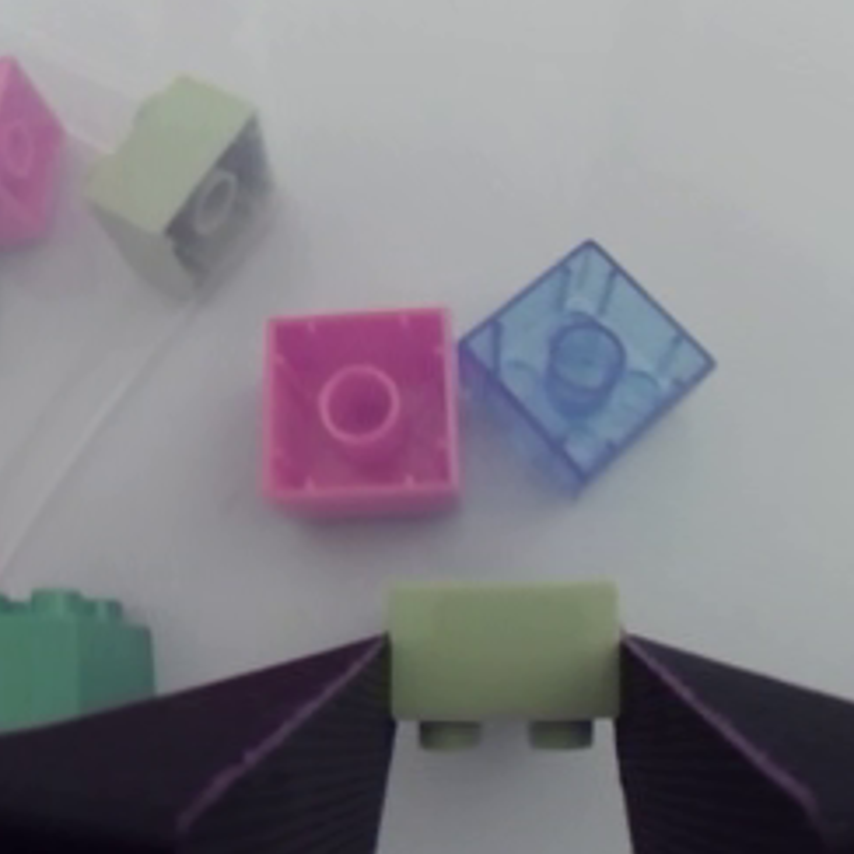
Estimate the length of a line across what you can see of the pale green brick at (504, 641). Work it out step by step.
True size ≈ 1.8 cm
Endpoints: (504, 586), (504, 722)
Size in pixels = 722 − 586 = 136 px
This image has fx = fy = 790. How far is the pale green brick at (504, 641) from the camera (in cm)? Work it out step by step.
Distance from the camera = focal length × true size ÷ size in pixels = 790 × 1.8 ÷ 136 = 10.5 cm
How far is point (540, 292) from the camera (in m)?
0.133
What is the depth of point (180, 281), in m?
0.147
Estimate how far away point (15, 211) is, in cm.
14.4
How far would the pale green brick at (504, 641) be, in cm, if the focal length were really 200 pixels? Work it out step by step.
Distance from the camera = focal length × true size ÷ size in pixels = 200 × 1.8 ÷ 136 = 2.6 cm
